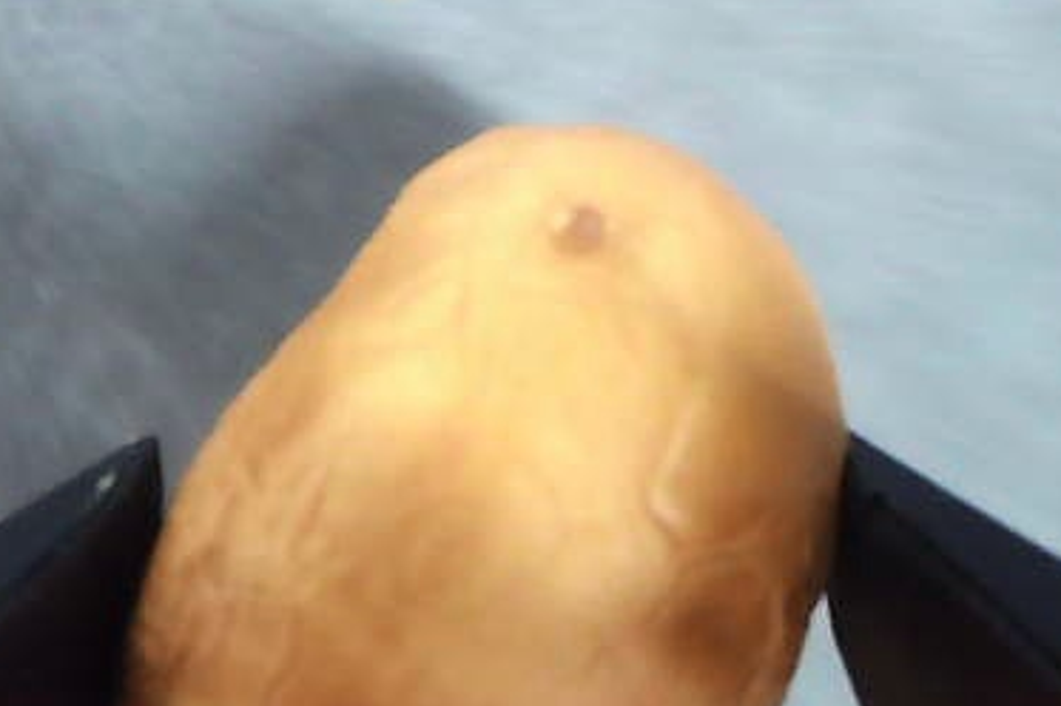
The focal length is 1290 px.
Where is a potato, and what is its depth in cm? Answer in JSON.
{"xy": [493, 556], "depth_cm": 9.4}
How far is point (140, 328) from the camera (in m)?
0.188
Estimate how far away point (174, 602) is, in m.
0.101
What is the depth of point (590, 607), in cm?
9.4
